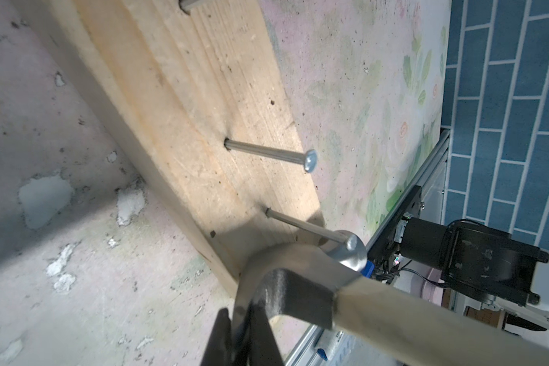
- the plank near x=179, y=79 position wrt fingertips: left 0.023 metres; up 0.071 metres; forward 0.040 metres
